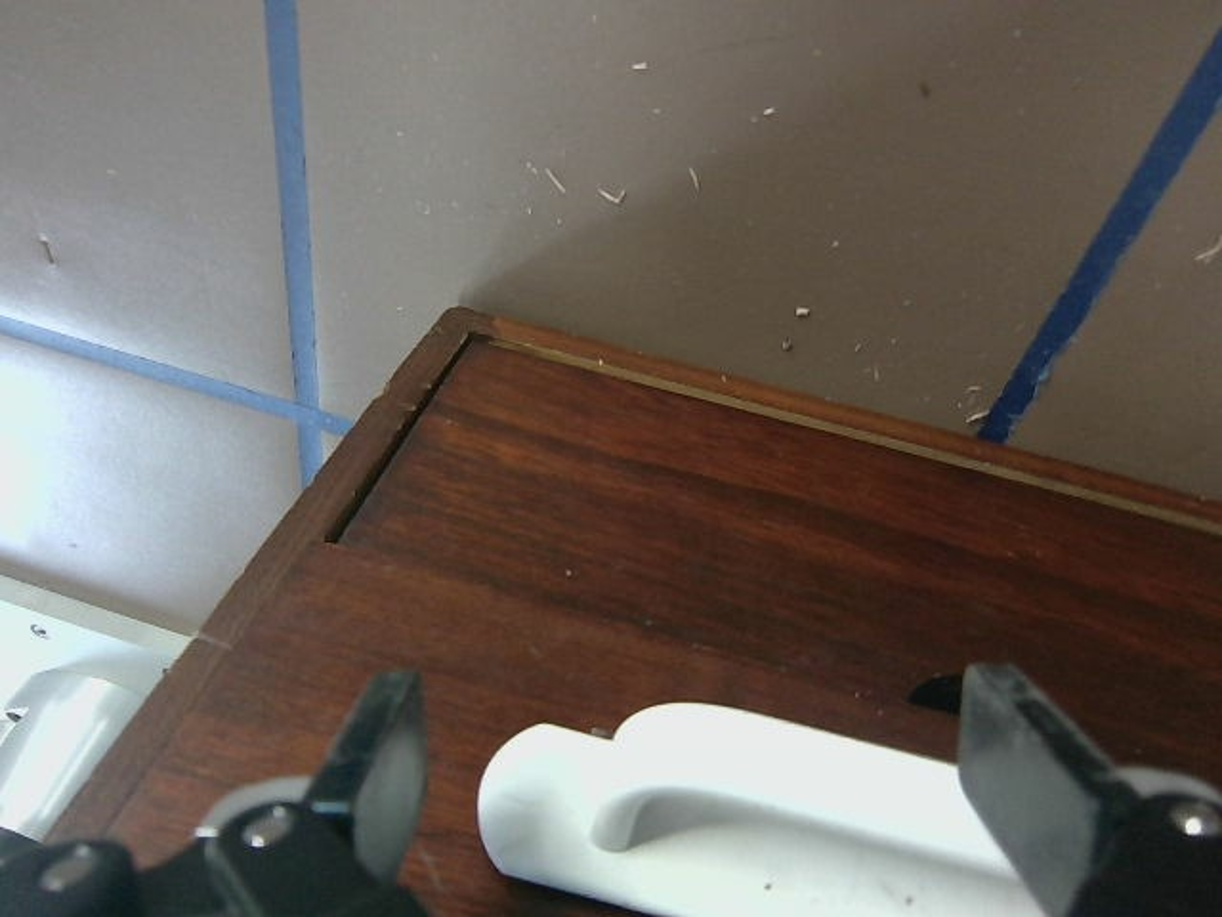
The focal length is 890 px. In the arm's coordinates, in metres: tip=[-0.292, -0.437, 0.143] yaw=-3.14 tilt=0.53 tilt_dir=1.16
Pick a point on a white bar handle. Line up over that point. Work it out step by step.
White bar handle: pixel (764, 805)
Where the gripper would land: (781, 281)
Offset right in the picture ≈ 0.016 m
Offset up in the picture ≈ -0.017 m
Picture right, in the arm's axes = (cos(yaw), sin(yaw)) = (cos(-3.14), sin(-3.14)) = (-1.000, -0.002)
Picture up, in the arm's axes = (-sin(yaw), cos(yaw)) = (0.002, -1.000)
Move = offset right * picture right + offset up * picture up = 0.016 * (-1.000, -0.002) + (-0.017) * (0.002, -1.000) = (-0.016, 0.017) m
New position = tip + move = (-0.292, -0.437) + (-0.016, 0.017) = (-0.308, -0.420) m
Length of the move = sqrt((-0.016)^2 + 0.017^2) = 0.023 m
Lined up to begin with (within 0.02 m)? 0.023 >= 0.02, so no
